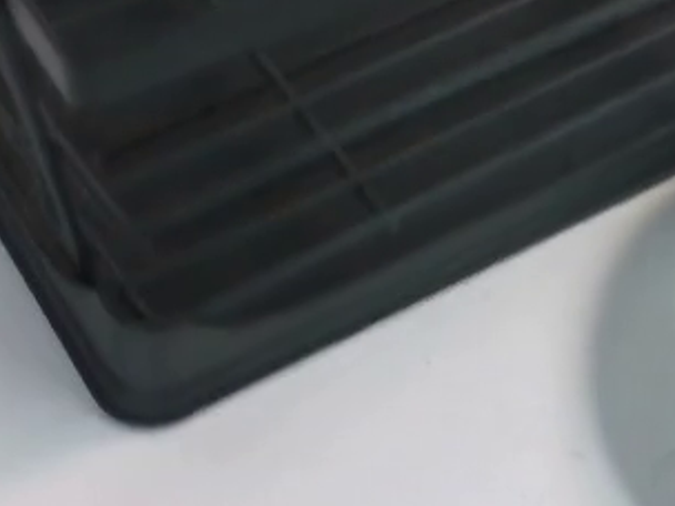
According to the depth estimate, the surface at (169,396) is three hundred sixty-three millimetres from the camera.
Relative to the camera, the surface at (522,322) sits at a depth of three hundred seventy-eight millimetres.
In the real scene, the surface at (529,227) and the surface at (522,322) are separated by thirty-one millimetres, point to point.
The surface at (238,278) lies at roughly three hundred seventy-four millimetres from the camera.
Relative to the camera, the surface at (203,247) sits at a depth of three hundred eighty-one millimetres.
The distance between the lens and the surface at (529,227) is three hundred ninety-two millimetres.
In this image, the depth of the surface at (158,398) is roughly three hundred sixty-three millimetres.
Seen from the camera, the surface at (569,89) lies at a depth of four hundred fourteen millimetres.
